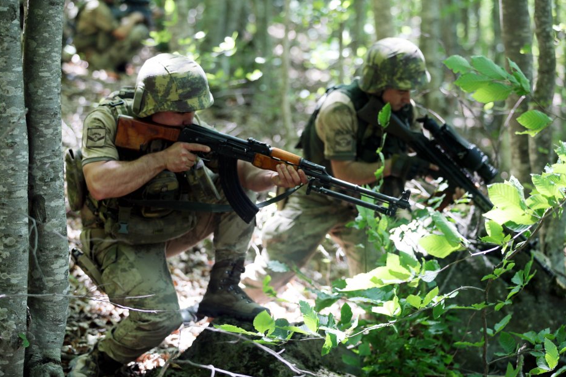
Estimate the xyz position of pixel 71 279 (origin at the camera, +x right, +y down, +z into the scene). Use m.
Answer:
(-1.71, 0.74, 4.96)

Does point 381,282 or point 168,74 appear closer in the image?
point 381,282

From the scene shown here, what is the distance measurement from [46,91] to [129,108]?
3.22 ft

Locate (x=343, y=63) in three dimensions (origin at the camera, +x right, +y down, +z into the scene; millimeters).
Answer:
(849, -1763, 8625)

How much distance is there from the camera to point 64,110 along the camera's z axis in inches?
338

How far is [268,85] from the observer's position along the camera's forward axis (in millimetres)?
11666

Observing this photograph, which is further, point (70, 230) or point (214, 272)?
point (70, 230)

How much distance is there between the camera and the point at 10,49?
2.61 meters

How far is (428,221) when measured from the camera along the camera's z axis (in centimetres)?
369

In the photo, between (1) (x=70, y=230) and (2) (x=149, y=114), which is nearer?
(2) (x=149, y=114)

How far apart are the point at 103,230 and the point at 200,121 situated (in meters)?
0.94

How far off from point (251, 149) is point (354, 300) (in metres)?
1.08

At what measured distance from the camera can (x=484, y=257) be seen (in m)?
4.70

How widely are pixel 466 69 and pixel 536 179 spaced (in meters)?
0.64

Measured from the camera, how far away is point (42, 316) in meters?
2.95

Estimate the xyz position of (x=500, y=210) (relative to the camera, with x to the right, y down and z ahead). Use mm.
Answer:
(882, 88, 2485)

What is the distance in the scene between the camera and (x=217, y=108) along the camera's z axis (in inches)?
428

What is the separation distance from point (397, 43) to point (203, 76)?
1708 millimetres

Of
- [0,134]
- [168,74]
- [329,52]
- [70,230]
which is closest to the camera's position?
[0,134]

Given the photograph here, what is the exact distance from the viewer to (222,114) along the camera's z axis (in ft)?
35.2

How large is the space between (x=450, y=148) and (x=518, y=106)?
3.00 ft

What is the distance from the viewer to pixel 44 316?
2.95 m

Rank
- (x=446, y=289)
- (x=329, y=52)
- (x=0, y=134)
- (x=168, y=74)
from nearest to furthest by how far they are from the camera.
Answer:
(x=0, y=134) → (x=168, y=74) → (x=446, y=289) → (x=329, y=52)
